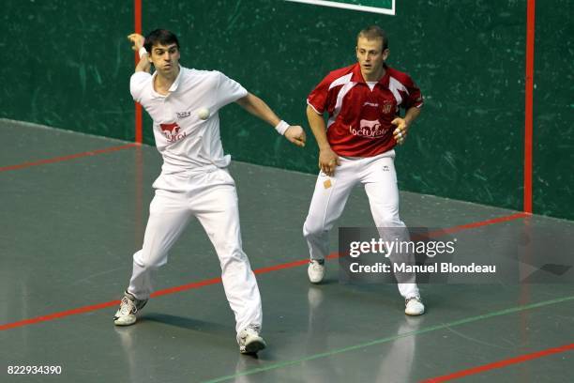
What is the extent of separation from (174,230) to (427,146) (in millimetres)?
6003

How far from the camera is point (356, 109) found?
52.8ft

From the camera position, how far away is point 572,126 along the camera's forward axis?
62.0ft

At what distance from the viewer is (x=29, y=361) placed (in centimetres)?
1426

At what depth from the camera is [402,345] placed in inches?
579

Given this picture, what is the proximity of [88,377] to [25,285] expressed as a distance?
3057 millimetres

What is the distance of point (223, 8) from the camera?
22.6 m

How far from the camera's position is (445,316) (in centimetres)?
1564

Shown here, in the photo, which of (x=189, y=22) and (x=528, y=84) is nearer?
(x=528, y=84)

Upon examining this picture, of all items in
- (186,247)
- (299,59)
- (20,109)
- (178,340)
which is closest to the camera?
(178,340)

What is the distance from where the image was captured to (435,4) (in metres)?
20.1

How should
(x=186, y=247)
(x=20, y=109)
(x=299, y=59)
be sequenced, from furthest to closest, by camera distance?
(x=20, y=109) → (x=299, y=59) → (x=186, y=247)

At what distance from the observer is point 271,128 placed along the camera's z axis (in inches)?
882

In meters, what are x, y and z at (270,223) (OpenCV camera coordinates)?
(-0.13, 0.26, 19.47)

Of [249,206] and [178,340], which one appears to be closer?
[178,340]

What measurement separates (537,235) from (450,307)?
2892mm

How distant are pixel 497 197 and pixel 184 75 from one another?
587 centimetres

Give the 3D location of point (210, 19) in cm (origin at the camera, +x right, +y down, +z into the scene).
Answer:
(-72, -161, 2275)

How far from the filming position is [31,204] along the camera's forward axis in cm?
2045

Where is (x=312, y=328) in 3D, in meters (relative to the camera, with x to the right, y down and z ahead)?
(0.16, 0.86, 15.31)

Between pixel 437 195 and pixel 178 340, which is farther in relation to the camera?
pixel 437 195

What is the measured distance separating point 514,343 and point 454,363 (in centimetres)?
72

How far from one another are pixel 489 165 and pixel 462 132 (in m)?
0.39
